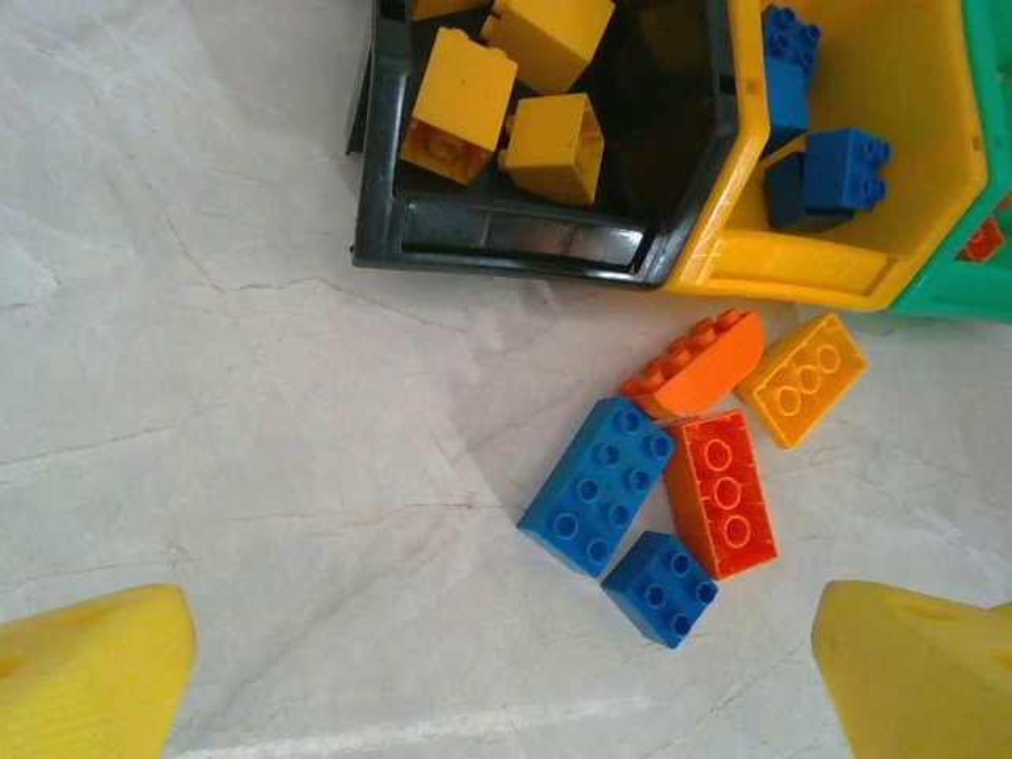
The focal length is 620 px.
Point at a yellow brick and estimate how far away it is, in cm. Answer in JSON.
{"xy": [454, 127], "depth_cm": 21.7}
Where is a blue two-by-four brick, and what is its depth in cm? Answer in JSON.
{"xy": [581, 513], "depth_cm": 23.1}
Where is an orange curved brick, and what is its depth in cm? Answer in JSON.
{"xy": [715, 356], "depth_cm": 24.6}
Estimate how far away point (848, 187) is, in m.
0.26
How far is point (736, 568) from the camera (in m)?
0.25
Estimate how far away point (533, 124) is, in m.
0.24
